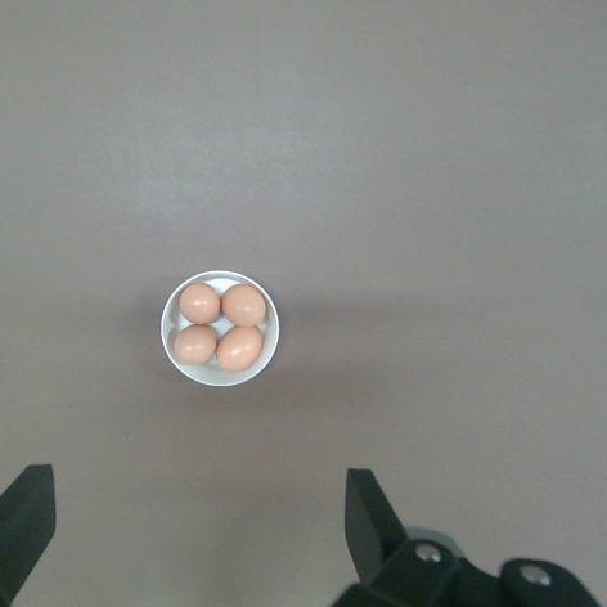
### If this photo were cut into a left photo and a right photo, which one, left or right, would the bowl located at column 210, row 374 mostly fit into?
left

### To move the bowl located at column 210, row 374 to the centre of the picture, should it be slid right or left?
right

